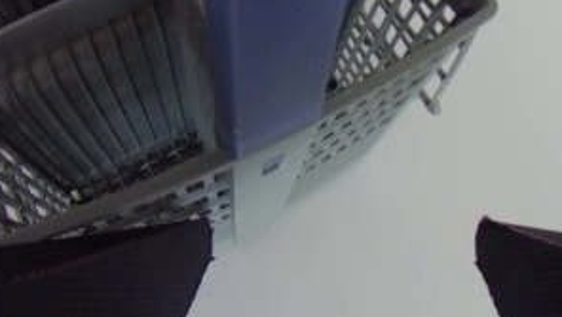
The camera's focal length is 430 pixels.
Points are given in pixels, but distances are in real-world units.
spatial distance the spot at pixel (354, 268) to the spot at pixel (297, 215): 3.6 centimeters
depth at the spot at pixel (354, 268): 19.3 centimeters
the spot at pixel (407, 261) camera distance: 19.7 centimeters
